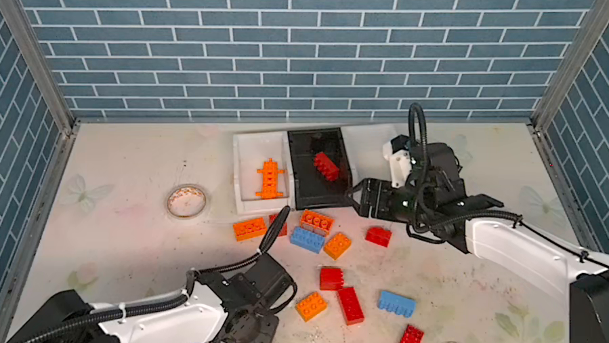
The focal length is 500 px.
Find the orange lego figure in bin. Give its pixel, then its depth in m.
(270, 171), 1.117 m
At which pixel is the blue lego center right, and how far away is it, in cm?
(394, 303), 91.0 cm
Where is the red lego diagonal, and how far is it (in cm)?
(324, 166), 111.7 cm
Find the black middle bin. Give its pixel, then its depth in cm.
(320, 172), 112.1 cm
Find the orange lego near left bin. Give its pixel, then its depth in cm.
(243, 230), 102.1 cm
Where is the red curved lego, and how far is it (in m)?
(380, 236), 1.014 m
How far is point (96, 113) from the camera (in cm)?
126.2
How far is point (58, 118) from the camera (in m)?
1.234
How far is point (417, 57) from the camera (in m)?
1.127
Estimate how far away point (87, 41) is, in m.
1.093
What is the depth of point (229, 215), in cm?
105.8
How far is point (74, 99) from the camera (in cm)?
123.3
